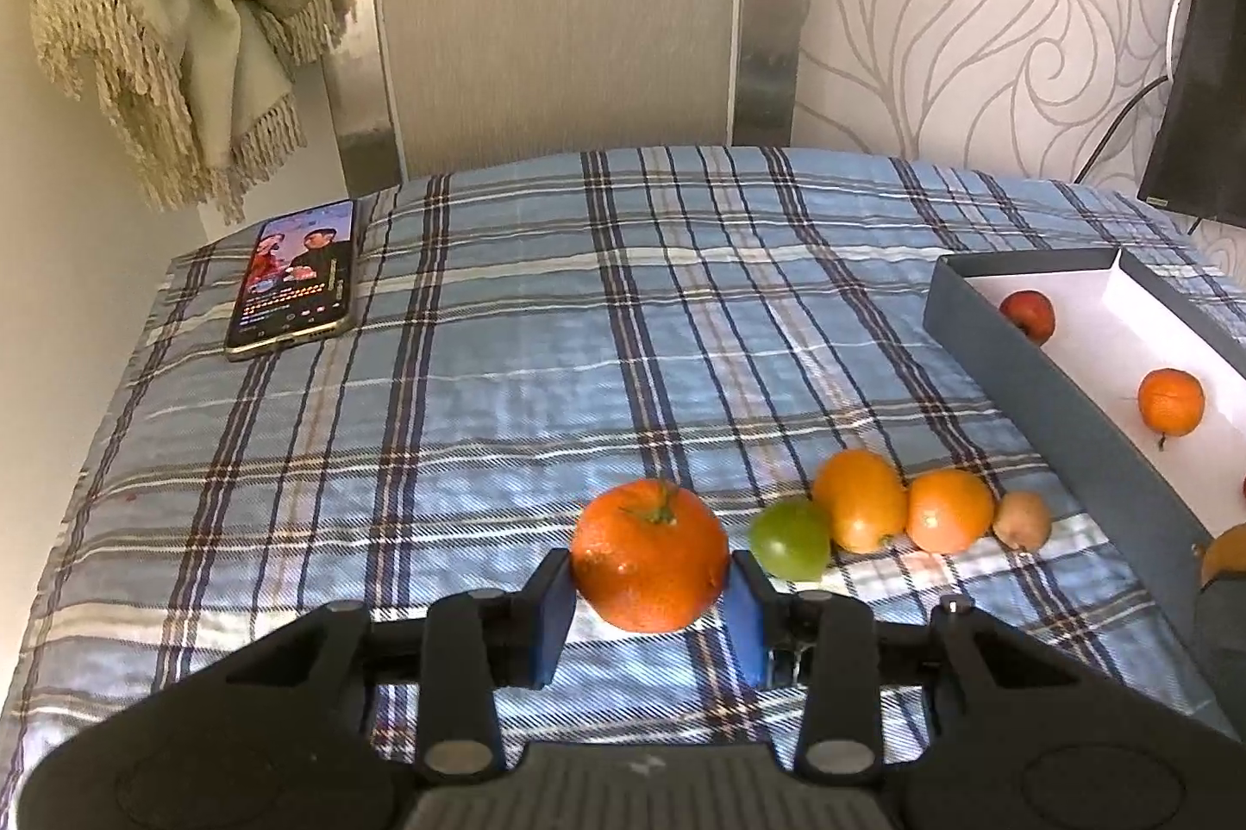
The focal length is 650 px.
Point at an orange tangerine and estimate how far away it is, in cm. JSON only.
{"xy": [650, 554], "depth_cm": 13.9}
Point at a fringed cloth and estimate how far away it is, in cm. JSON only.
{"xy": [169, 20], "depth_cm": 24.6}
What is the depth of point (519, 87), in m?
0.472
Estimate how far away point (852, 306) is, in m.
0.329
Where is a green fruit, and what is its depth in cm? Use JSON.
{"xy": [790, 538], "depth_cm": 20.4}
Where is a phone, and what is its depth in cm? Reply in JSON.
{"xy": [295, 278], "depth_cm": 34.1}
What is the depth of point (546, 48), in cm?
45.2
